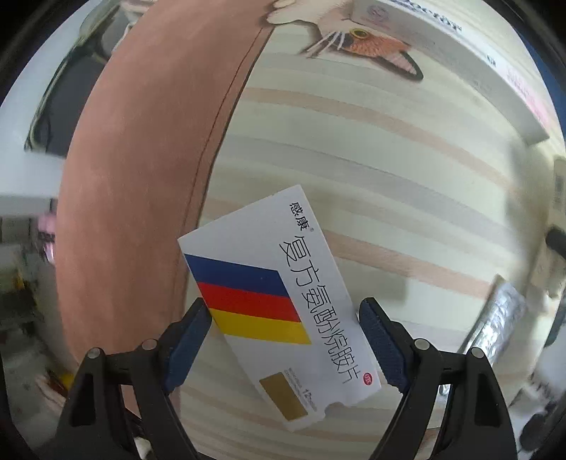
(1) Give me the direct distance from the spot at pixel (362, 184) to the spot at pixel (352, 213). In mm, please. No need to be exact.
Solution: It's about 19 millimeters.
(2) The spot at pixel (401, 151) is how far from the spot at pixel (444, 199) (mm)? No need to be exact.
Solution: About 43 millimeters, straight-line.
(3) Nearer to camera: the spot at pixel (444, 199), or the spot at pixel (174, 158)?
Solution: Going with the spot at pixel (444, 199).
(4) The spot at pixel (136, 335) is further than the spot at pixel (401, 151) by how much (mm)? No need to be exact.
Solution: Around 36 millimeters, I think.
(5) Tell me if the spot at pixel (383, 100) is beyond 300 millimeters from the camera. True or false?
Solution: false
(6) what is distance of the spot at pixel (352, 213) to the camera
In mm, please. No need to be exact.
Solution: Roughly 123 millimeters from the viewpoint.
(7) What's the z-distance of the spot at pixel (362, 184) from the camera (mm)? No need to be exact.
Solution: It's roughly 121 millimeters from the lens.
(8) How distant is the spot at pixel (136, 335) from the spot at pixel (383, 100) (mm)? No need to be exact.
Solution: ~279 millimeters
